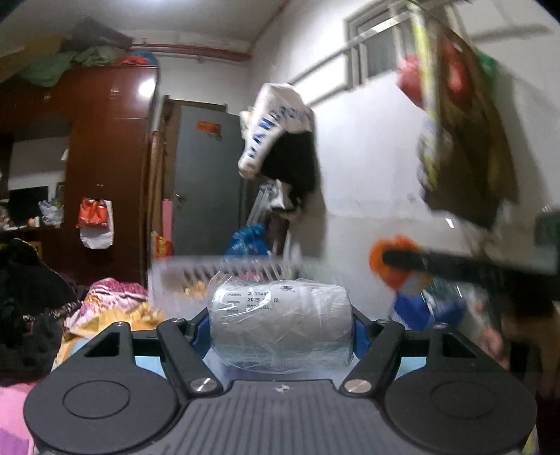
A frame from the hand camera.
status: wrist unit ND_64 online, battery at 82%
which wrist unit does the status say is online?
wrist unit ND_64
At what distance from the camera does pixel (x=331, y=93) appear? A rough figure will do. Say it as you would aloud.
one hundred thirty-three centimetres
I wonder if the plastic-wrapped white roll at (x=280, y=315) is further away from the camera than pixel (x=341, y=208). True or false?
false
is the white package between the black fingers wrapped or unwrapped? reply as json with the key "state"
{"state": "wrapped"}
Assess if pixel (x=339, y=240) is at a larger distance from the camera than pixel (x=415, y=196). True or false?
true
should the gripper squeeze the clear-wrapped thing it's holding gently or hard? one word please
gently
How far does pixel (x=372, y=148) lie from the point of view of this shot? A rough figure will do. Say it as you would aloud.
one hundred ten centimetres
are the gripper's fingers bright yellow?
no, they're black
